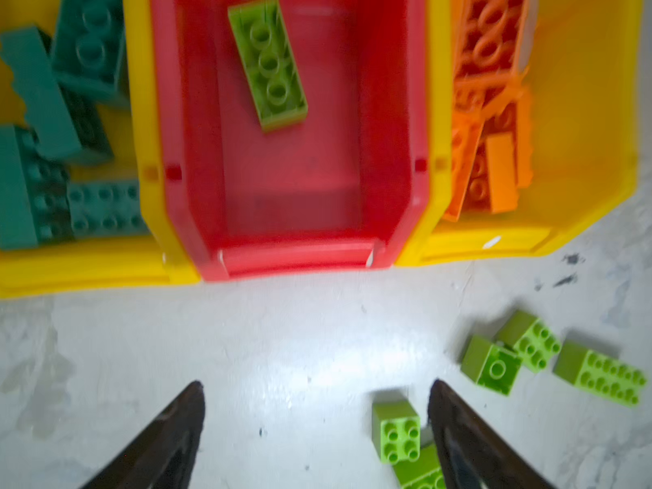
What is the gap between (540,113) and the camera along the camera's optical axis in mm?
188

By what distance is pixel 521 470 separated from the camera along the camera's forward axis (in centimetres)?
6.3

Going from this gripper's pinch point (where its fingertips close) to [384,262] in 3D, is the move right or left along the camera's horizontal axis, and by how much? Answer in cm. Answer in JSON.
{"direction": "right", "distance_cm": 4.1}

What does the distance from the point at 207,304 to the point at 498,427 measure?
0.268m

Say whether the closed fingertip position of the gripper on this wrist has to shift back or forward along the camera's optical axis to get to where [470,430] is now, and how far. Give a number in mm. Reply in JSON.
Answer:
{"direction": "back", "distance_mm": 18}

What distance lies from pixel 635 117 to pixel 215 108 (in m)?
0.236

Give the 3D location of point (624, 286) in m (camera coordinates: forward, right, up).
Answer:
(0.259, 0.270, -0.035)

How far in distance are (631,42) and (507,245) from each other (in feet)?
0.375

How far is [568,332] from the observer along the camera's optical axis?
254mm

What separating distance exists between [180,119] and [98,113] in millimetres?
108

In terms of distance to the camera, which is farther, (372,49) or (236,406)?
(236,406)

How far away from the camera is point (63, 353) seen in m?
0.185

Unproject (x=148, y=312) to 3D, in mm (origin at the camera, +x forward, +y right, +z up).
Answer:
(192, -126, -45)

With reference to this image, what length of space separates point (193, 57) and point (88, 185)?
0.318 feet

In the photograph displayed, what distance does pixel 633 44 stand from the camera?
0.478ft

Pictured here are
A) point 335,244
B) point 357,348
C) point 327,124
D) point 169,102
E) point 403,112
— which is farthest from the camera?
point 357,348

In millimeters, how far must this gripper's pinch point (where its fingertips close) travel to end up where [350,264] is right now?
91

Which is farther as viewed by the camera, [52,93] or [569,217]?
[569,217]

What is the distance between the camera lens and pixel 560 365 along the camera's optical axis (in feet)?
0.823

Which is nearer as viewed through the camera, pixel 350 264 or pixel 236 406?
pixel 350 264

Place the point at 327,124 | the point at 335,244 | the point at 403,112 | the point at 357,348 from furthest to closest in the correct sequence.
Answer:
the point at 357,348
the point at 327,124
the point at 335,244
the point at 403,112

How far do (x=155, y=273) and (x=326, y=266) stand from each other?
3.88 inches

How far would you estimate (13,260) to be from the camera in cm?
13.8

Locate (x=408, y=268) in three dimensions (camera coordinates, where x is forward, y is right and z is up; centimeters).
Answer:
(22.1, 6.5, -1.8)

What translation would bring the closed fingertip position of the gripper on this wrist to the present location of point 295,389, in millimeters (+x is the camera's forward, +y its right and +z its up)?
(121, -20, -57)

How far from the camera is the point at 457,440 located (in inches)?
3.28

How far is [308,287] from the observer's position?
0.687 feet
